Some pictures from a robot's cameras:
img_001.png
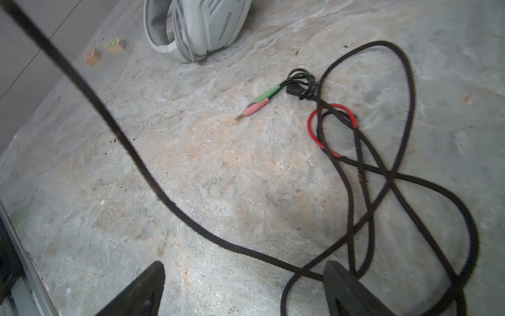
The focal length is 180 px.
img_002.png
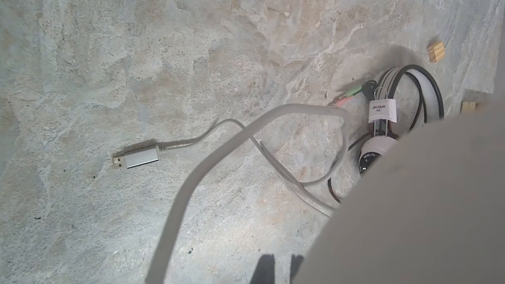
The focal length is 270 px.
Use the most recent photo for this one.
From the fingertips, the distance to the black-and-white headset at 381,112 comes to 380 mm.
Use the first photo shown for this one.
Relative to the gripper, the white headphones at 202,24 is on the left.
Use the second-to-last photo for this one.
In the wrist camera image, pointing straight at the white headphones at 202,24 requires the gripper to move up.
